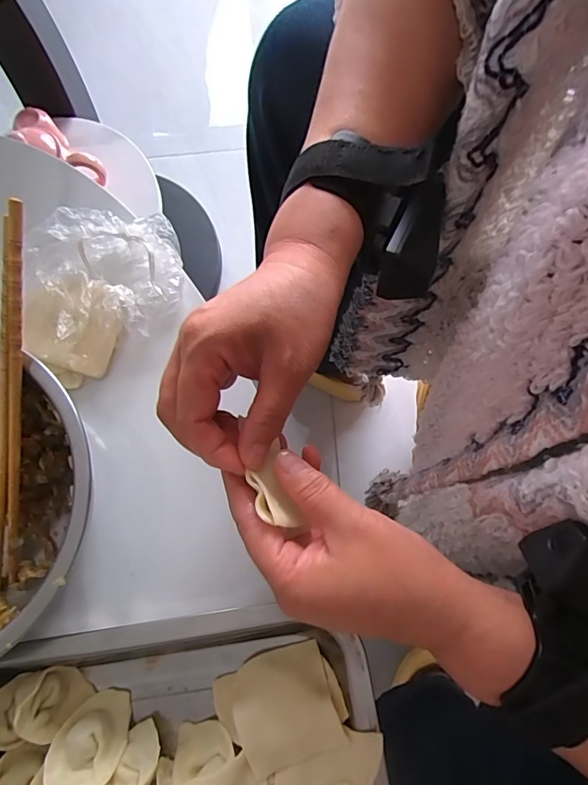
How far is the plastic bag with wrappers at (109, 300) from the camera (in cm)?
32.4
